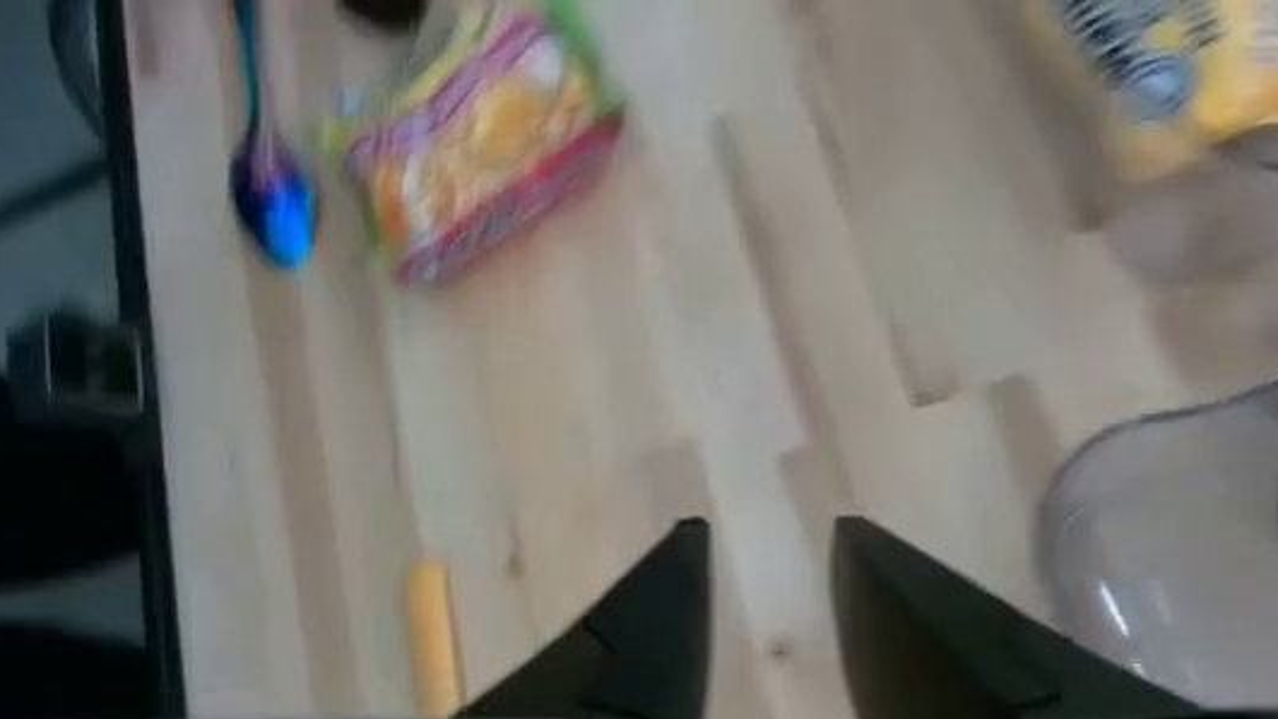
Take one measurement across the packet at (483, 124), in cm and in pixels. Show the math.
Real size ≈ 12.0 cm
Opposite edges: (365, 203), (592, 54)
Apparent size = √((592 − 365)² + (203 − 54)²) = 272 px
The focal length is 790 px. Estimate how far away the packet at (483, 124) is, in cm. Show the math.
Distance = focal length × real size / apparent size = 790 × 12.0 / 272 = 34.9 cm
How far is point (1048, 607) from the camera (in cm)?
27.7
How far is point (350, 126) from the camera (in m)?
0.357
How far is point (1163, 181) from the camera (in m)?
0.292
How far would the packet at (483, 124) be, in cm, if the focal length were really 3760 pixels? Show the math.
Distance = focal length × real size / apparent size = 3760 × 12.0 / 272 = 165.9 cm
